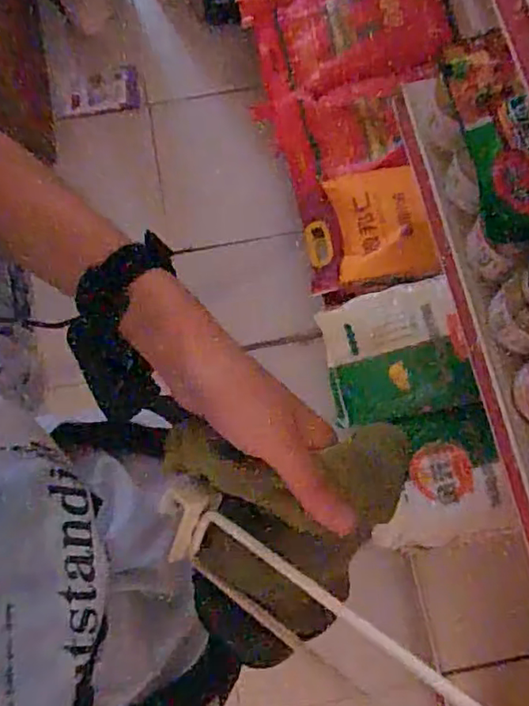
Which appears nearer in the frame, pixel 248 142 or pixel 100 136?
pixel 248 142

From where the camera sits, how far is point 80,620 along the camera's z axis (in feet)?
1.118

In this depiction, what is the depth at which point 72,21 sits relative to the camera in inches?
74.14

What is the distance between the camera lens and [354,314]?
1.207 metres

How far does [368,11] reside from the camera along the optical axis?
4.821ft

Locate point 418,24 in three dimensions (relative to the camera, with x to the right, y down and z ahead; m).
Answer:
(0.387, -0.822, 1.458)

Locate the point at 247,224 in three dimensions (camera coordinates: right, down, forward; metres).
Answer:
(-0.045, -0.351, 1.610)

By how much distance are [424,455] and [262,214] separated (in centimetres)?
78.4

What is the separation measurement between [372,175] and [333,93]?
10.22 inches

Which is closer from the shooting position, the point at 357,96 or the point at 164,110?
the point at 357,96

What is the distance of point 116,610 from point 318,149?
127.6 centimetres

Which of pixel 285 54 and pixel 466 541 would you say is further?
pixel 285 54

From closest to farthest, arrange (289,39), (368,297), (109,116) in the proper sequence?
(368,297), (289,39), (109,116)

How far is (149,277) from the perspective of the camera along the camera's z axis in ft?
1.071

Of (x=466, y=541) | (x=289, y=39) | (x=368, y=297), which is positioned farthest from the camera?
(x=289, y=39)

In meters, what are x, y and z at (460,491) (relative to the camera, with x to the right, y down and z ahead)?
(0.369, 0.259, 1.111)

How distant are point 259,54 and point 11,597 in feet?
5.563

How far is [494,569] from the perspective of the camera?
41.36 inches

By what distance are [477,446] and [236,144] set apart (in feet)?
3.605

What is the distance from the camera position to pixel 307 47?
1.550m

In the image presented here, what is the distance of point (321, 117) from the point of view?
4.707 feet

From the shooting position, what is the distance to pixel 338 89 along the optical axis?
1.419 metres

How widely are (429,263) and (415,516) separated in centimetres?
50.0
